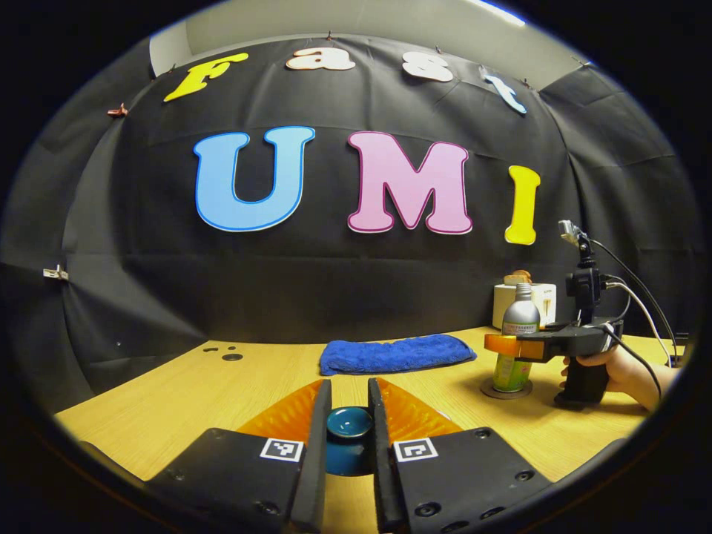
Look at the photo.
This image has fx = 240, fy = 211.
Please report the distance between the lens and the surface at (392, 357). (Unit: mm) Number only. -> 488
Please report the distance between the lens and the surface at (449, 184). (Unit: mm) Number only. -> 606
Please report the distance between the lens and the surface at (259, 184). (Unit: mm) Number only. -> 522
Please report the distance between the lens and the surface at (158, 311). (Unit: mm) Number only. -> 511
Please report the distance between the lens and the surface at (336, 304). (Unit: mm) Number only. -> 629
